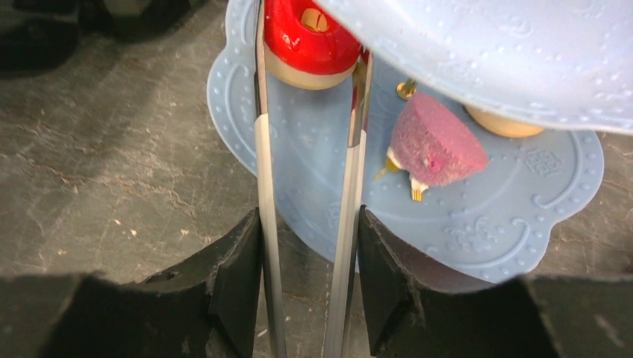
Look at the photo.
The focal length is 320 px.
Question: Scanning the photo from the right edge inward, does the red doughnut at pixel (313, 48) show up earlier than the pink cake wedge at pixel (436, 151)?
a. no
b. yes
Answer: a

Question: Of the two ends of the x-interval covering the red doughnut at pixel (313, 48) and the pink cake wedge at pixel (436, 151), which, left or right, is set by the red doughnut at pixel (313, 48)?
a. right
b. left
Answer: b

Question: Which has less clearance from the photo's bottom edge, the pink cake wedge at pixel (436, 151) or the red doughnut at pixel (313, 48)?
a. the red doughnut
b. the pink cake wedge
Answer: b

